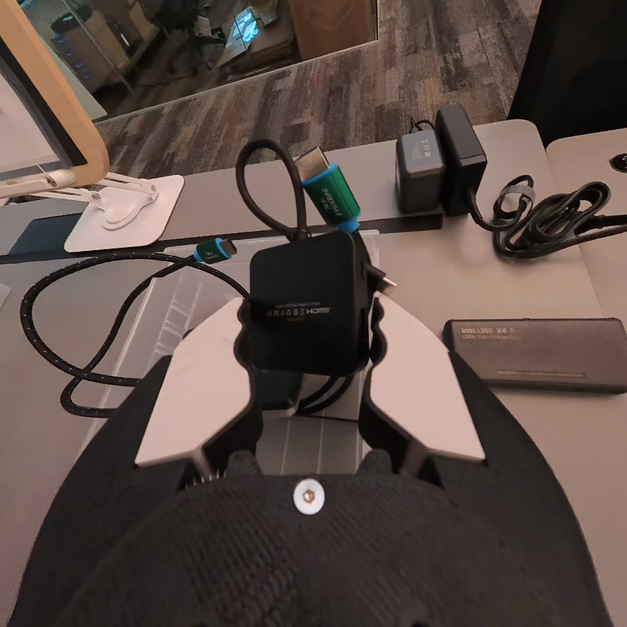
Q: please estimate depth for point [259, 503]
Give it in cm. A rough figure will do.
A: 5 centimeters.
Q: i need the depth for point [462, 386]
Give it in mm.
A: 78 millimeters.
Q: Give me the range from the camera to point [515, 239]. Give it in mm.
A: 285 millimeters.
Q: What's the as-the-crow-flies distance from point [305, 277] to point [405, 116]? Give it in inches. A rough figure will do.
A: 73 inches.
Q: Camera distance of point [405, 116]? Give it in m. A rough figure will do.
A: 1.51 meters.
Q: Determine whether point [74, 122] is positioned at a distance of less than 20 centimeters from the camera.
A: No.
